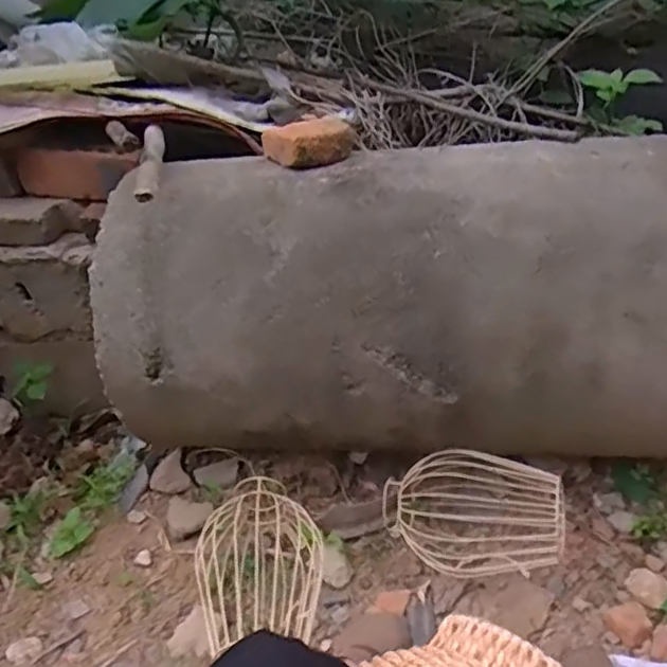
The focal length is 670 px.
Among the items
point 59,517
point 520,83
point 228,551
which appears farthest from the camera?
point 520,83

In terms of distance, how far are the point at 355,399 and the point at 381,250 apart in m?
0.220

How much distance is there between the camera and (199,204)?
0.990 meters

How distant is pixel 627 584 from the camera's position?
957 millimetres

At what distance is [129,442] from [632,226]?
0.969m

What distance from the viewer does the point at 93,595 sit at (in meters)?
1.047

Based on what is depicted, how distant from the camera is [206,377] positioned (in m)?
0.980

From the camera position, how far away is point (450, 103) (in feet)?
4.572

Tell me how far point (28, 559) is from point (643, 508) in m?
0.997

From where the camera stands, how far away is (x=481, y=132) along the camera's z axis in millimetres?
1374

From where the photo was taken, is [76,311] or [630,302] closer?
[630,302]

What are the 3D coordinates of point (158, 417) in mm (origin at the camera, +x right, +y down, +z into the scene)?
(-276, 133, 1059)

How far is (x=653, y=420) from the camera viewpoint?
35.48 inches

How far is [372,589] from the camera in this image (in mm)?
1006

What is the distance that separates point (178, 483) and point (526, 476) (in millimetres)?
596

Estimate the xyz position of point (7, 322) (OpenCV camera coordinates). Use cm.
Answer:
(-62.8, -2.1, 129.6)

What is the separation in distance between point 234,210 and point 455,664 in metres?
0.727

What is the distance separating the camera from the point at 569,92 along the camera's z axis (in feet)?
4.766

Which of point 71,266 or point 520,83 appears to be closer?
point 71,266

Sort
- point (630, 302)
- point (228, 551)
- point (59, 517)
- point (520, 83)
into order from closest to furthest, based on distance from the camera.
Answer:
point (630, 302)
point (228, 551)
point (59, 517)
point (520, 83)

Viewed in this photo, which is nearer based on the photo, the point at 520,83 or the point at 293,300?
the point at 293,300

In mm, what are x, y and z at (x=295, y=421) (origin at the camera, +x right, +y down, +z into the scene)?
(-57, 133, 1015)

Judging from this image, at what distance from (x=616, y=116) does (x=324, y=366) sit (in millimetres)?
867
